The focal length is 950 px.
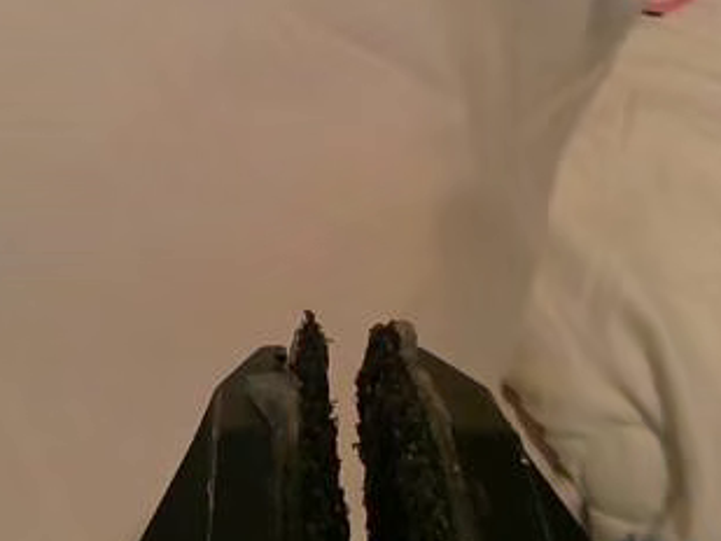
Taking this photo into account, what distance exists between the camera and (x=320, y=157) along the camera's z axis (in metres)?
0.24

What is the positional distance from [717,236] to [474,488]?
34.0 cm

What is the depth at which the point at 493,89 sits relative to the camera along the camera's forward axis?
28.3 centimetres

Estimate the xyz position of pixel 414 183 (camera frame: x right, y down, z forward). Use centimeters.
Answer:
(1.4, -2.3, 25.4)

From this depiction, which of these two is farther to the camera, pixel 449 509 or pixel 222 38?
pixel 222 38

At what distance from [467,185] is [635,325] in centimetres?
13.8

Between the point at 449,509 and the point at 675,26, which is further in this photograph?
the point at 675,26

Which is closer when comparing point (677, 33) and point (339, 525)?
point (339, 525)

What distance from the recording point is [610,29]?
0.35m

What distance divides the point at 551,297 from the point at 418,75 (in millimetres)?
139

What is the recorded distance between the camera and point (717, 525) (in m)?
0.36

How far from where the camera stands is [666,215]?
39.2cm

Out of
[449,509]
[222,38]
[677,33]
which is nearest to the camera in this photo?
[449,509]

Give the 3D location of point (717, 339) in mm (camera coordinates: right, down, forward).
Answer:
(135, 26, 377)

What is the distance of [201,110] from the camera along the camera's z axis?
9.29 inches

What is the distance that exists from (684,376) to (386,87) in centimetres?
18.4

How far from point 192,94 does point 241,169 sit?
0.93 inches

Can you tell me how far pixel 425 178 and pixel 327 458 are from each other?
0.572 feet

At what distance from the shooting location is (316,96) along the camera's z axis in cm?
24.9

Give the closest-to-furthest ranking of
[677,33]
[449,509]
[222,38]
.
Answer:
[449,509], [222,38], [677,33]

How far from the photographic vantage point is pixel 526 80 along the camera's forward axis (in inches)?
11.75

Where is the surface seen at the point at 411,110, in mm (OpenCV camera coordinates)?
(13, -44, 260)

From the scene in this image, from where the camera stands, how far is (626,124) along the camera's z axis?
40.9 cm
